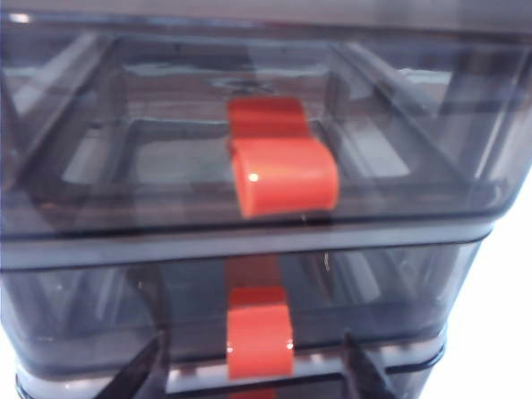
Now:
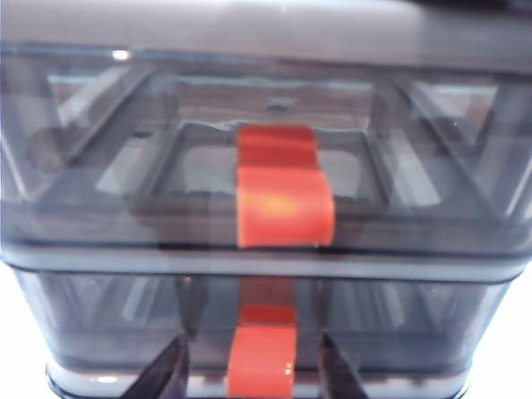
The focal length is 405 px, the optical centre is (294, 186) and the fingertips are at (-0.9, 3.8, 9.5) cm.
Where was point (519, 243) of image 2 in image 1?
[490, 201]
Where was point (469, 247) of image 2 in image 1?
[445, 206]
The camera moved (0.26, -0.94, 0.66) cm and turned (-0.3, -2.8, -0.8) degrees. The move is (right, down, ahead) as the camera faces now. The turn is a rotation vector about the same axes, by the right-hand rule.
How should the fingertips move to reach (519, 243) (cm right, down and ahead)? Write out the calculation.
Match in image 1: (490, 201)
Lens distortion: small
Corrected for the turn = (490, 201) rotated by (0.3, 2.8, 0.8) degrees = (515, 202)
Shift in y = 202 - 243 = -41 px
Pixels from centre = 202 - 186 = 16 px
Depth = (focal length × move down - pixels from centre × move ahead) / shift = (405 × (-0.94) - 16 × 0.66) / (-41) = (-380.7 - 10.56) / (-41) = -391.26 / (-41) = 9.5 cm
Right of the camera = (x - centre x) × depth / focal length = (519 - 294) × 9.5 / 405 = 5.3 cm
Down from the camera = (y - centre y) × depth / focal length = (243 - 186) × 9.5 / 405 = 1.3 cm
Offset = (right, down, depth) - fingertips = (5.3, 1.3, 9.5) - (-0.9, 3.8, 9.5) = (6.2, -2.5, 0.0) cm
Between the fingers? no
